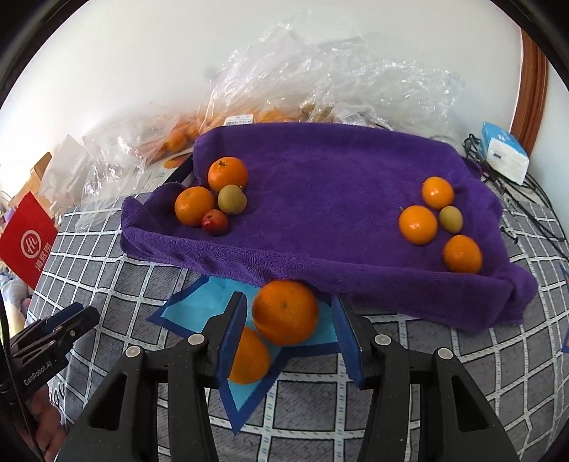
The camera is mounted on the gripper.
- Adding atmospheric haze in post, where far objects fade toward gray, which of the orange seen at (285, 308) or the yellow-green fruit seen at (232, 201) would fade more toward gray?
- The yellow-green fruit
- First claim: the small red fruit seen at (214, 222) is not nearer the camera than the orange seen at (285, 308). Second claim: the orange seen at (285, 308) is not nearer the camera than the small red fruit seen at (214, 222). Which is accurate, the second claim or the first claim?
- The first claim
- If a horizontal line swept down the image from its top edge, which would it touch first, the orange seen at (285, 308) or the yellow-green fruit seen at (232, 201)?
- The yellow-green fruit
